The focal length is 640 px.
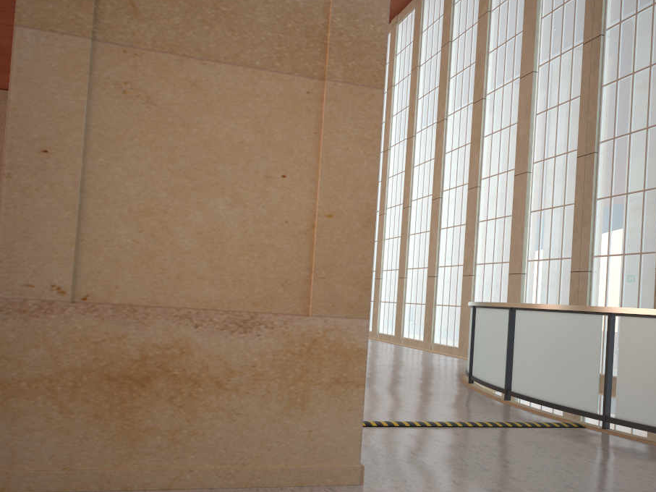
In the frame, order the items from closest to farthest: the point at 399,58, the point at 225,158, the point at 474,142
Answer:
the point at 225,158, the point at 474,142, the point at 399,58

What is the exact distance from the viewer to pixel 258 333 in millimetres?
5363

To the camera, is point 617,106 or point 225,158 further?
point 617,106

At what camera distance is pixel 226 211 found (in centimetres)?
538

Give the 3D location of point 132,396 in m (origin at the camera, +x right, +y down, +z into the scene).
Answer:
(-1.55, 1.19, 5.04)

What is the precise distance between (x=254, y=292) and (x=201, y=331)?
545 mm

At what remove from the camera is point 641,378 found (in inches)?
338

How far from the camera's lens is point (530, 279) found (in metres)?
21.5

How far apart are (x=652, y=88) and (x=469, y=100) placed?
33.9ft

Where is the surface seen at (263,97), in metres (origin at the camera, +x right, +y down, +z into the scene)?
(-0.55, -1.26, 5.54)

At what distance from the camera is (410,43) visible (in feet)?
110

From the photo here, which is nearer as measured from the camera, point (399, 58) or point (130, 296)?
point (130, 296)

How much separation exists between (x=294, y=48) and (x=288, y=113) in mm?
571

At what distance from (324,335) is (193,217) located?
58.8 inches

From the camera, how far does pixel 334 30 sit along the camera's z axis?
5.73m

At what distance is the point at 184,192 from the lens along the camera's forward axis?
208 inches

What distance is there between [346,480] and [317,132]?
10.0 feet

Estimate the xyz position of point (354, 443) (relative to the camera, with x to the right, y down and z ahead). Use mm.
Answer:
(229, 1741, 5549)

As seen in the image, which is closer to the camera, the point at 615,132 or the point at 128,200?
the point at 128,200

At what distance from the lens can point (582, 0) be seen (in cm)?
2041

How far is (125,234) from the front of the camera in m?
5.14

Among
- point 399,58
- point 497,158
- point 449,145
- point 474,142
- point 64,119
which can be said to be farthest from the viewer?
point 399,58

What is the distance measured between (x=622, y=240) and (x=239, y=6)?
1511 centimetres
